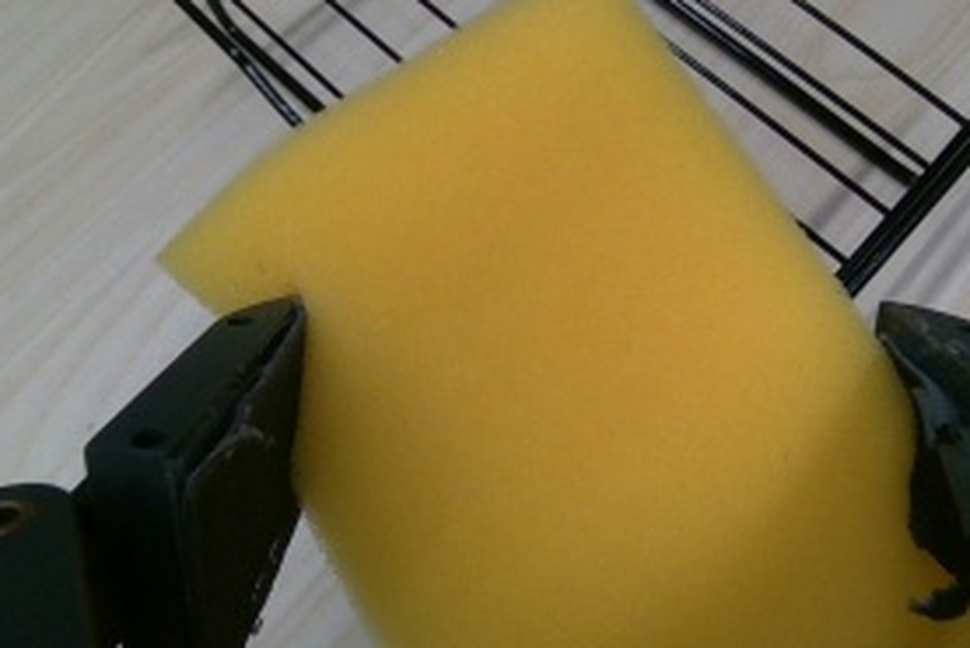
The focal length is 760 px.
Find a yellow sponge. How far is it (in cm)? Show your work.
Pixel: (607, 432)
Opposite edges: (358, 605), (856, 320)
Size in the image = √((856 - 358)² + (605 - 320)²) = 574 px
Physical size ≈ 7.4 cm
Depth = focal length × physical size / size in the image = 760 × 7.4 / 574 = 9.8 cm
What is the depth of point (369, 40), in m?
0.245
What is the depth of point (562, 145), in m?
0.105
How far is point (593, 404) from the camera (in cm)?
9.4
